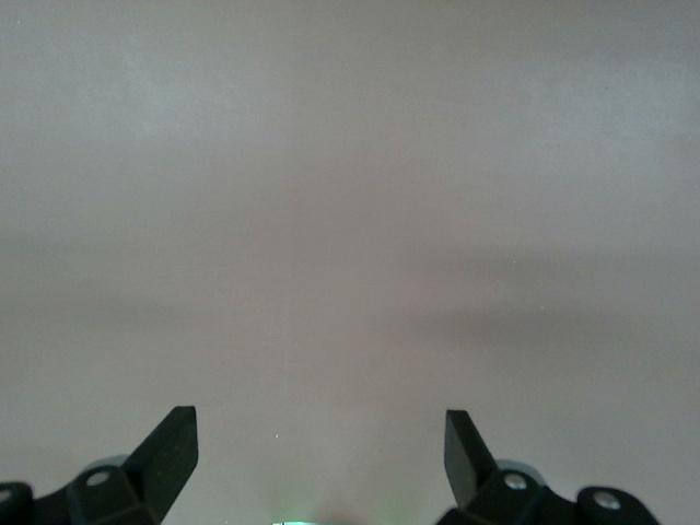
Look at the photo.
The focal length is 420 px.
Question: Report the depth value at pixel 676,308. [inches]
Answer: approx. 23.1 in

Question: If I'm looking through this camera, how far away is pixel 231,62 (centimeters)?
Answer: approx. 50.7 cm

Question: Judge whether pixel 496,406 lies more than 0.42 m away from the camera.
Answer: yes

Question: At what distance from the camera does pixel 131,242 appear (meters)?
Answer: approx. 0.555 m

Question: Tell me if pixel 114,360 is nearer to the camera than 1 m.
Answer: yes

